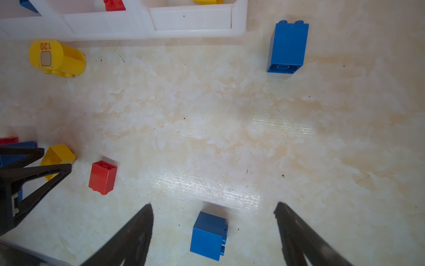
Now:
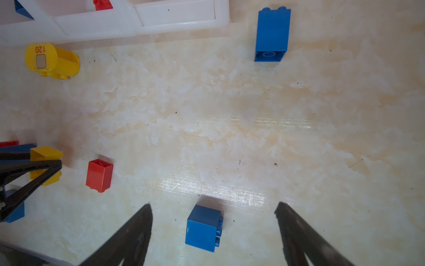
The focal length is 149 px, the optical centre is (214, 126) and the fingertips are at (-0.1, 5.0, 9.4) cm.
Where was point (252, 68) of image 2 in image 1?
[264, 79]
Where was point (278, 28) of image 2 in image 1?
[295, 42]
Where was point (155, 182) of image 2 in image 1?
[160, 186]
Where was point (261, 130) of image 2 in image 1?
[270, 141]
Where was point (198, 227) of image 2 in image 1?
[204, 236]
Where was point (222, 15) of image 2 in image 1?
[239, 26]
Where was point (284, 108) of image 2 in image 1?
[294, 120]
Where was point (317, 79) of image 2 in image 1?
[329, 94]
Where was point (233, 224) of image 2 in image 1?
[238, 232]
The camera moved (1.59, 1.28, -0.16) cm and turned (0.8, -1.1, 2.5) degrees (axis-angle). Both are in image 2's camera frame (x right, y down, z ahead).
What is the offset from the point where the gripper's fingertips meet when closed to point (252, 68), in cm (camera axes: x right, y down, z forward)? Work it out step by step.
Match in image 1: (264, 79)
Lens distortion: small
Corrected for the turn = (264, 79) rotated by (-0.8, 1.1, -2.5) degrees = (265, 79)
Shift in x = 265 - 252 = 13 px
Pixels from centre = 265 - 214 = 51 px
Depth = (focal length × move right - pixels from centre × move ahead) / shift = (149 × 1.59 - 51 × (-0.16)) / 13 = (236.91 - (-8.16)) / 13 = 245.07 / 13 = 18.9 cm
Right of the camera ≈ 4.9 cm
Down from the camera ≈ -6.8 cm
Offset = (right, down, depth) - fingertips = (4.9, -6.8, 18.9) - (-0.1, 5.0, 9.4) = (5.0, -11.8, 9.5) cm
Is that point where the fingertips would close? no
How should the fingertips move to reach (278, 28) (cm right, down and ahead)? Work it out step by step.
Match in image 1: (295, 42)
Lens distortion: small
Corrected for the turn = (295, 42) rotated by (-0.8, 1.1, -2.5) degrees = (294, 40)
Shift in x = 294 - 278 = 16 px
Pixels from centre = 294 - 214 = 80 px
Depth = (focal length × move right - pixels from centre × move ahead) / shift = (149 × 1.59 - 80 × (-0.16)) / 16 = (236.91 - (-12.8)) / 16 = 249.71 / 16 = 15.6 cm
Right of the camera ≈ 6.8 cm
Down from the camera ≈ -9.6 cm
Offset = (right, down, depth) - fingertips = (6.8, -9.6, 15.6) - (-0.1, 5.0, 9.4) = (6.9, -14.6, 6.2) cm
Is that point where the fingertips would close? no
